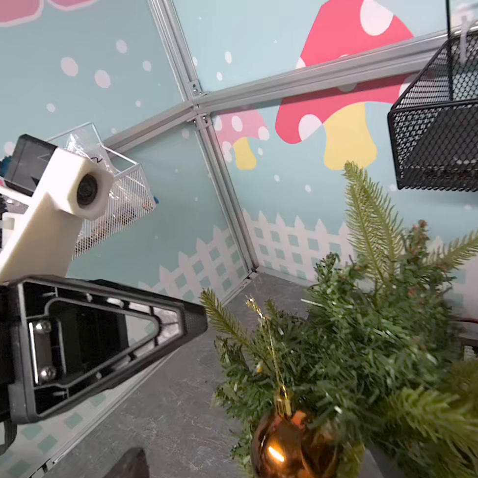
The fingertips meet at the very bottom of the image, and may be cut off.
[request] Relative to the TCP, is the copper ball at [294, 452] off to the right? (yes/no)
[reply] yes
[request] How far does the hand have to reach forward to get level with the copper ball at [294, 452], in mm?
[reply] 49 millimeters
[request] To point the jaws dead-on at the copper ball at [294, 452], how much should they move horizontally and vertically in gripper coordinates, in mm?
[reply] 18 millimeters to the right, then 54 millimeters down
